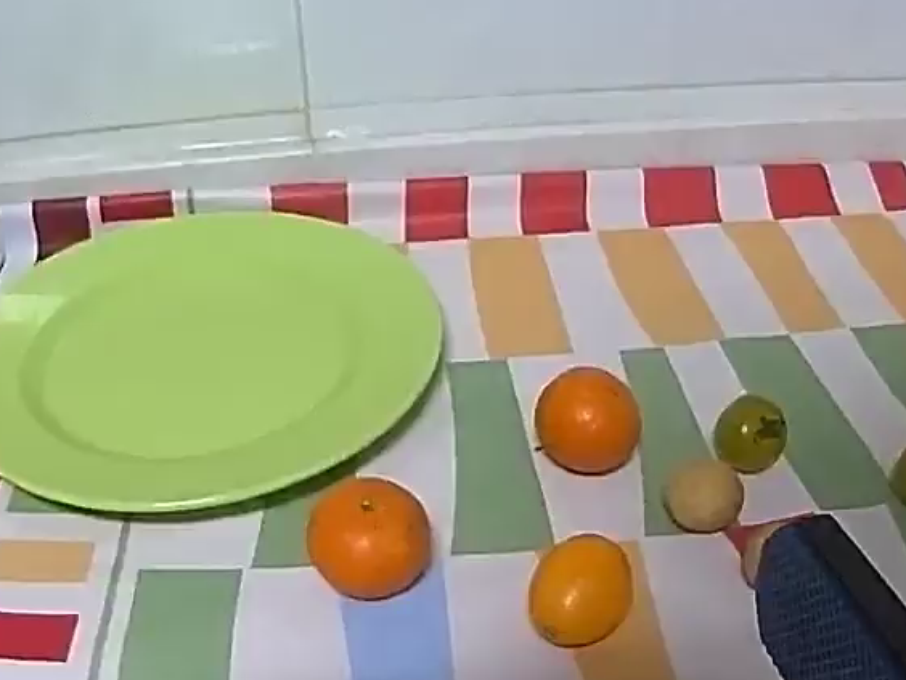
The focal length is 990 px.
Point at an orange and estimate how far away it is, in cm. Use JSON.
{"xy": [367, 540], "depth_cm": 30.3}
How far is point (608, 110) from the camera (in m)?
0.539
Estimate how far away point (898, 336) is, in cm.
41.5
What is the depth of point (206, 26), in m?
0.510
